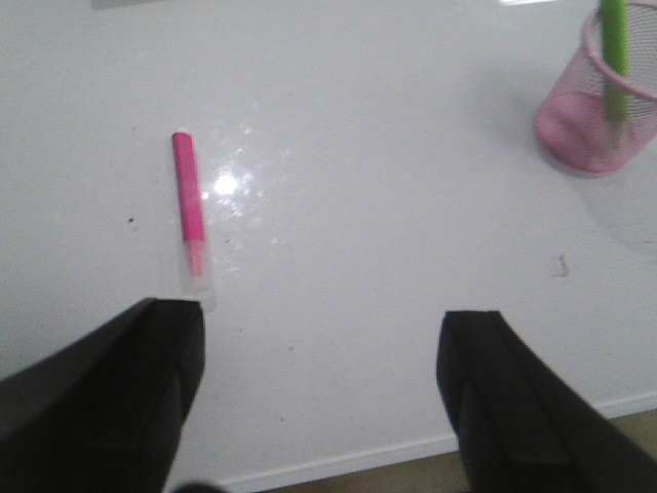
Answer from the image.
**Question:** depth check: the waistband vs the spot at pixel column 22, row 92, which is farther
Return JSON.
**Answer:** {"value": null}

**Question:** Point to the magenta pen. Return JSON.
**Answer:** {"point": [189, 212]}

**Question:** Is it more than 0.93 meters from the camera to the spot at pixel column 100, row 187? Return JSON.
**Answer:** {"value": false}

